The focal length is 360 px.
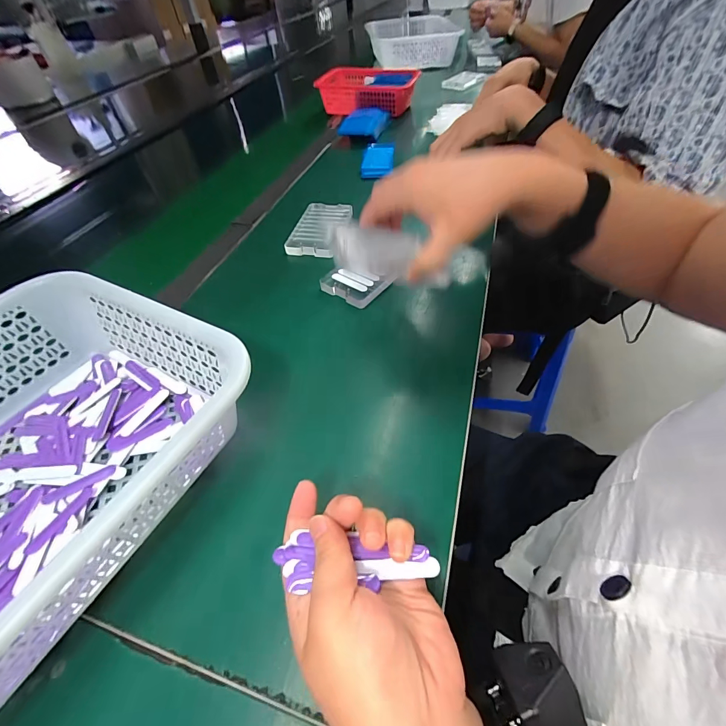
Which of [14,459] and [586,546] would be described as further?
[14,459]

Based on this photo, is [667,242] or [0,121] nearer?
[667,242]

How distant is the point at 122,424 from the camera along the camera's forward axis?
0.312 metres

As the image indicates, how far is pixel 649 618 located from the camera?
0.160 metres

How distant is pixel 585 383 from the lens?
1050 millimetres

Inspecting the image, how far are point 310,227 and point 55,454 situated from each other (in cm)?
38.2

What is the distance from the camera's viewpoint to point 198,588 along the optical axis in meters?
0.242

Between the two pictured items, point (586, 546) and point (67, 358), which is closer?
point (586, 546)

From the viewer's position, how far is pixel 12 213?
634mm

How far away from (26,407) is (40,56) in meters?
1.936

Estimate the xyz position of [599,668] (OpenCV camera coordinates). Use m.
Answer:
(0.110, 0.142, 0.167)

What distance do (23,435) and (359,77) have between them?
3.255 feet

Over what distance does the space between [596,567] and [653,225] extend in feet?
0.861

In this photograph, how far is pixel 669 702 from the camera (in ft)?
0.453

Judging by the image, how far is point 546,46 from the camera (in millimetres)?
1083

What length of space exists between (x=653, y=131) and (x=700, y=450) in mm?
428

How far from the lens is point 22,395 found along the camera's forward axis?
1.109 ft

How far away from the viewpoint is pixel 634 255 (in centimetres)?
30.3

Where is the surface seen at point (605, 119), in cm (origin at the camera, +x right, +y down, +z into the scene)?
(33.6, -33.8, 49.9)

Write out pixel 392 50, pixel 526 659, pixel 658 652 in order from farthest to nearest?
pixel 392 50 → pixel 526 659 → pixel 658 652

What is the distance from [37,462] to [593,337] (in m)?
1.173

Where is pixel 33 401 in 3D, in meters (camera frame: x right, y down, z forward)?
(-0.311, 0.036, 0.340)

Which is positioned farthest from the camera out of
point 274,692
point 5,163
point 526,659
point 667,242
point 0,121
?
point 5,163
